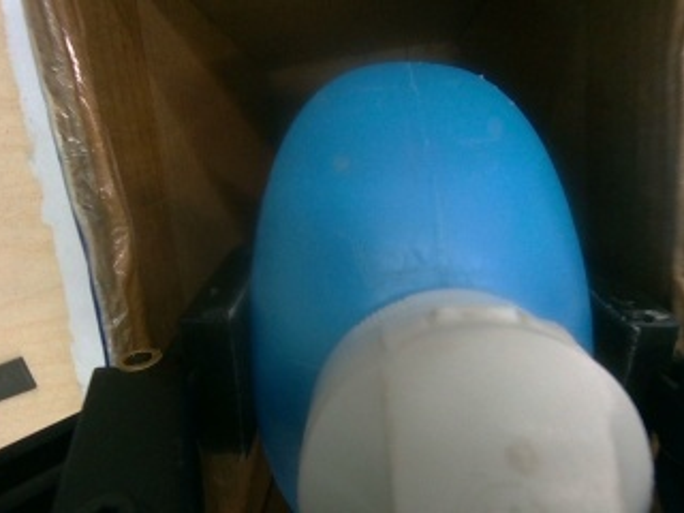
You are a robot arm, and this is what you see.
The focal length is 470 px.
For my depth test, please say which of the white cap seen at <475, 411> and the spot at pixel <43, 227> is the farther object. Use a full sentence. Of the white cap seen at <475, 411> and the spot at pixel <43, 227>, the one sitting further away is the spot at pixel <43, 227>.
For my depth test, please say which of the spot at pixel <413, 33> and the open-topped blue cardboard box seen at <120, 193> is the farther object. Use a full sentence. Of the spot at pixel <413, 33> and the open-topped blue cardboard box seen at <120, 193>, the one sitting further away is the spot at pixel <413, 33>.
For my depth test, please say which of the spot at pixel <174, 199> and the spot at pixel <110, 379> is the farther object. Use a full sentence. Of the spot at pixel <174, 199> and the spot at pixel <110, 379>, the one sitting further away is the spot at pixel <174, 199>.
